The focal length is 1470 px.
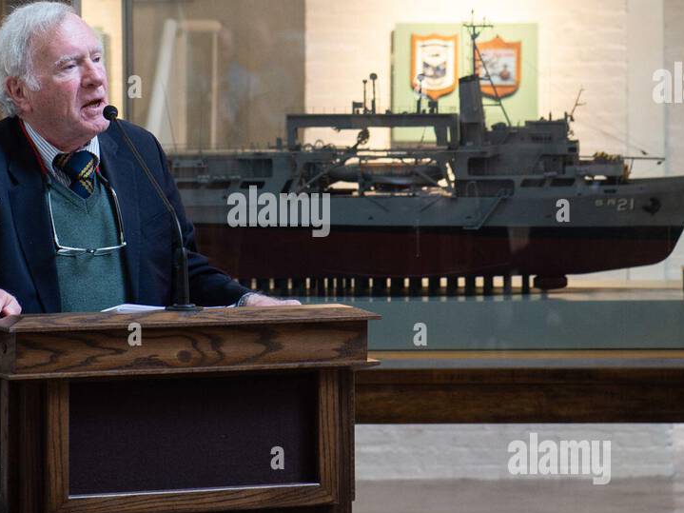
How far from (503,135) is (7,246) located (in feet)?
6.85

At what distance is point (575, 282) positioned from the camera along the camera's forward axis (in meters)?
4.31

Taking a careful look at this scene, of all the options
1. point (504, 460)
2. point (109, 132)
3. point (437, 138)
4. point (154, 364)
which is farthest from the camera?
point (504, 460)

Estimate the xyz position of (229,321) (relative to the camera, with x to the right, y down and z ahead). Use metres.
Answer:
(-0.16, 0.09, 2.11)

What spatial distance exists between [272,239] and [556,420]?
3.21 feet

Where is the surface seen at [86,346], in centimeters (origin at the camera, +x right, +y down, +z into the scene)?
(-36, 13, 204)

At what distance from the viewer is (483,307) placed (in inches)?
170

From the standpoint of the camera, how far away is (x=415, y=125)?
4330 mm

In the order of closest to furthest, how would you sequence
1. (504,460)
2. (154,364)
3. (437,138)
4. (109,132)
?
(154,364) → (109,132) → (437,138) → (504,460)

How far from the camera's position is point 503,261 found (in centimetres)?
433

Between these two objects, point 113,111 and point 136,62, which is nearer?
point 113,111

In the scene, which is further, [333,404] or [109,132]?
[109,132]

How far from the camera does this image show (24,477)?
2028 millimetres

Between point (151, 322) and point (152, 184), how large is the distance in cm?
56

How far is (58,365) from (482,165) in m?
2.45

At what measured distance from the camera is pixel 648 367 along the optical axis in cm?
418

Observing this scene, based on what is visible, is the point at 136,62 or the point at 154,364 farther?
the point at 136,62

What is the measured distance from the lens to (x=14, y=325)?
6.60 ft

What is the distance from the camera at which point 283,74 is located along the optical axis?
4438 millimetres

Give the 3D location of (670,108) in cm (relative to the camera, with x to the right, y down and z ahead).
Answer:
(95, -43, 428)

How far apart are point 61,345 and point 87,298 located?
560 mm

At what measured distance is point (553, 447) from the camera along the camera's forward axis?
6991mm

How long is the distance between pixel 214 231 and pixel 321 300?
15.1 inches
